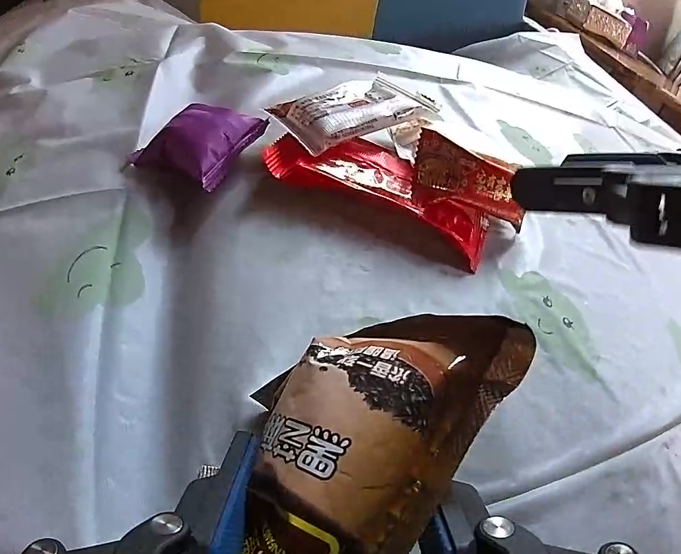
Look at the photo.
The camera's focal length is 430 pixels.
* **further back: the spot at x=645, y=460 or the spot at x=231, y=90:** The spot at x=231, y=90
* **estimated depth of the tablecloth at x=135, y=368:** 13.5 centimetres
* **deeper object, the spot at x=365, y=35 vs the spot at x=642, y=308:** The spot at x=365, y=35
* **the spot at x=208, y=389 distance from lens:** 13.4 centimetres
